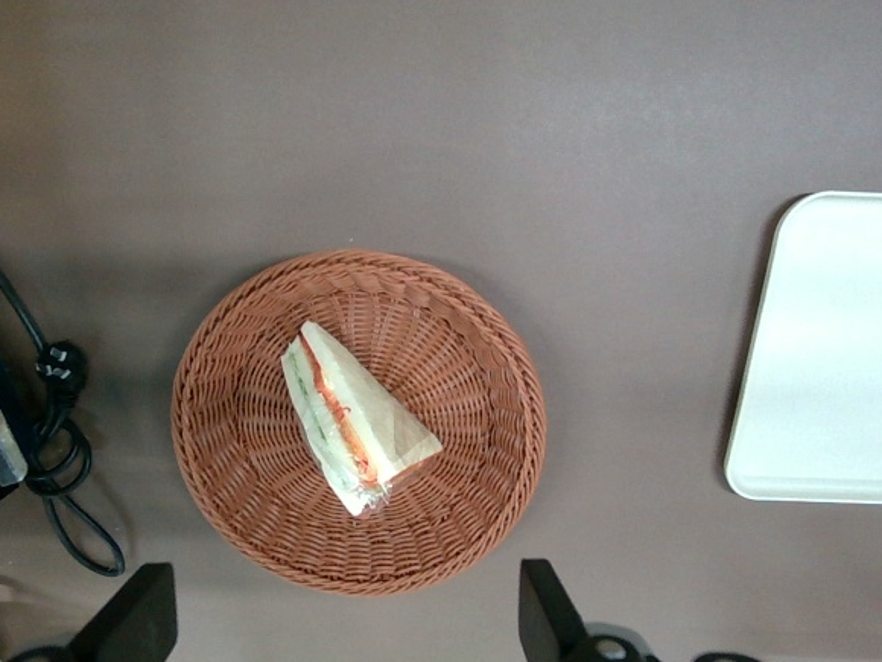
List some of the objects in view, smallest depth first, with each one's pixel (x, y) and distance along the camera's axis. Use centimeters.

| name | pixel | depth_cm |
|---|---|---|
| wrapped sandwich | [364, 442] | 40.2 |
| brown wicker basket | [443, 350] | 48.1 |

